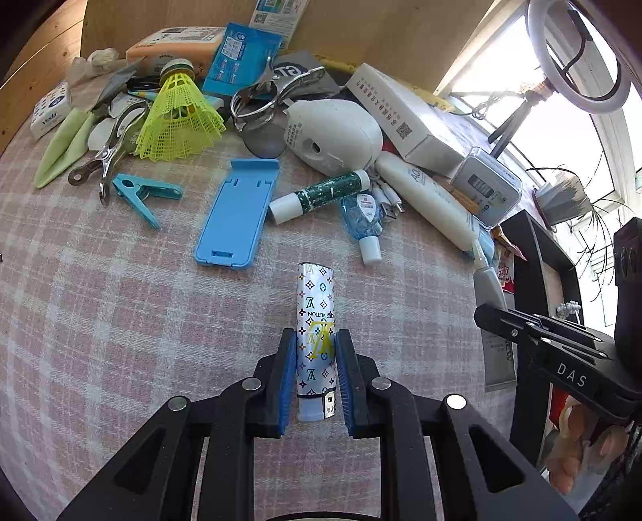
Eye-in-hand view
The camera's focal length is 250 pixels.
Prompt: The monogram-printed lighter seen at 315,340 — depth? A rough figure will do.
Response: approx. 115 mm

Prompt: Please tell me the depth of the pink-checked tablecloth seen at 120,288 as seen from the camera. A rough figure will do.
Response: approx. 107 mm

Prompt: What's the additional depth of point 416,90 compared with the glue stick seen at 318,194? A rough figure will do.
Response: approx. 86 mm

Prompt: The blue stand seen at 234,210 — depth? A rough figure will do.
Response: approx. 136 mm

Prompt: What's the range from the camera to point 202,107? A rough figure will do.
Response: approx. 111 mm

Prompt: Has point 140,223 got more than 60 mm of space between it and the camera?
Response: yes

Prompt: What depth would a depth sensor at the camera report for point 307,307? A rough figure will do.
Response: approx. 122 mm

Prompt: What's the z-distance of point 458,290 from the camera? A rough figure will do.
Response: approx. 185 mm

